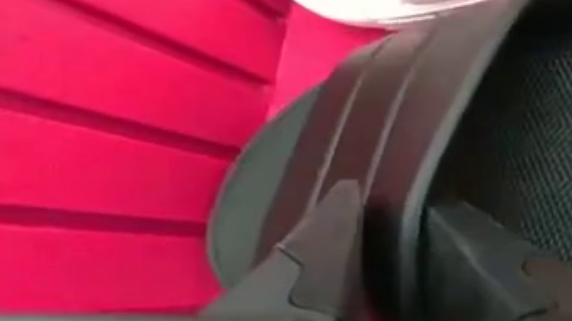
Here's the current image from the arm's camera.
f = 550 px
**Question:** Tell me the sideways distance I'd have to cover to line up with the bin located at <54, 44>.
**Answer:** From here, 9.7 cm to the left.

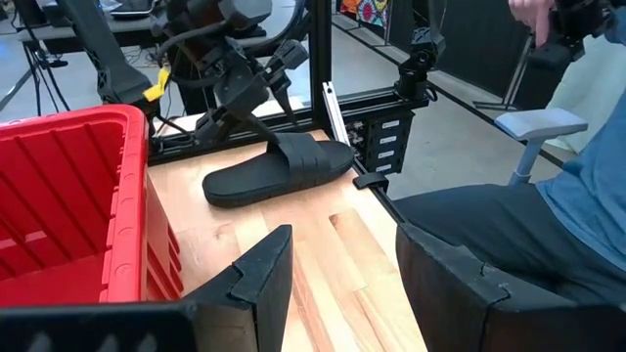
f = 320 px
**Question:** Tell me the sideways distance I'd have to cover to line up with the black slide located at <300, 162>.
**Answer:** From here, 3.6 cm to the left.

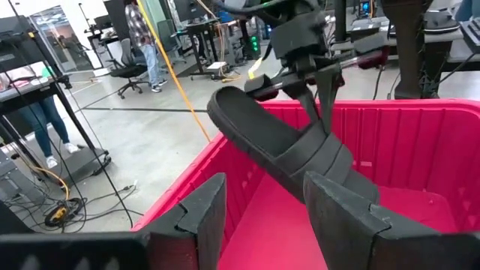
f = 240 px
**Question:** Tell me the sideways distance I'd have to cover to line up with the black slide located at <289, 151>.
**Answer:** From here, 4.3 cm to the right.

